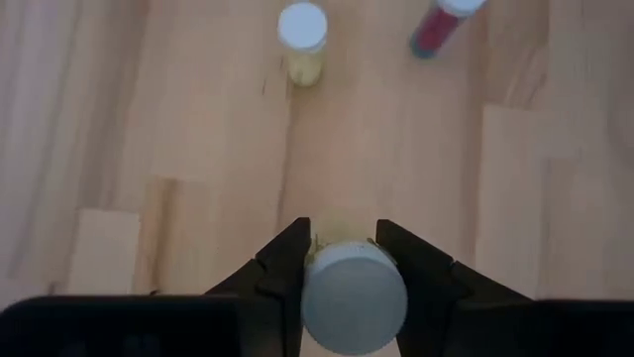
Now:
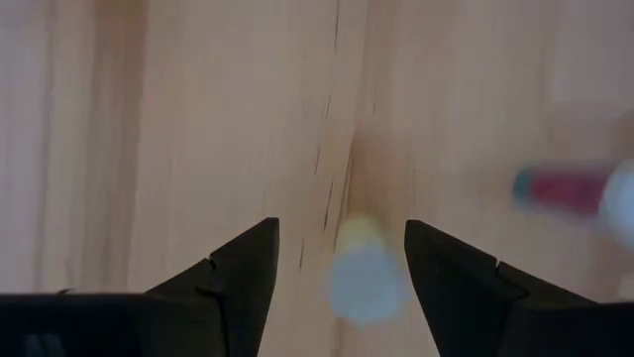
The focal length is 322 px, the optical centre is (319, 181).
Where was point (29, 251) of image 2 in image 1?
[57, 80]
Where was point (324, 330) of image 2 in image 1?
[278, 139]
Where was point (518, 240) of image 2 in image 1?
[414, 78]
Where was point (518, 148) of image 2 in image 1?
[411, 18]
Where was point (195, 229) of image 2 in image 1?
[187, 66]
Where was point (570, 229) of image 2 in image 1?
[448, 71]
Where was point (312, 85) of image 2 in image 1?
out of view
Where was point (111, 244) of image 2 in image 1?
[122, 76]
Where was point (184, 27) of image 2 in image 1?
out of view
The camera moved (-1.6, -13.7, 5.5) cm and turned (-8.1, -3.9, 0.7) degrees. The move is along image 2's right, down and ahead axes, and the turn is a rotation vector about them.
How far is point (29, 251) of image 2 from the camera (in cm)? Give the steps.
In image 1: (57, 80)
Lens distortion: small
With the camera's turn undone = (57, 80) rotated by (8.1, 3.9, -0.7) degrees = (77, 37)
Parallax in y = 37 − 251 = -214 px
Pixels from centre = 37 − 181 = -144 px
Depth = (focal length × move down − pixels from centre × move ahead) / parallax = (322 × (-13.7) − (-144) × 5.5) / (-214) = (-4411.4 − (-792)) / (-214) = -3619.4 / (-214) = 16.9 cm
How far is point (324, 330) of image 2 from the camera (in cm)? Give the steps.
In image 1: (278, 139)
Lens distortion: small
With the camera's turn undone = (278, 139) rotated by (8.1, 3.9, -0.7) degrees = (298, 92)
Parallax in y = 92 − 330 = -238 px
Pixels from centre = 92 − 181 = -89 px
Depth = (focal length × move down − pixels from centre × move ahead) / parallax = (322 × (-13.7) − (-89) × 5.5) / (-238) = (-4411.4 − (-489.5)) / (-238) = -3921.9 / (-238) = 16.5 cm
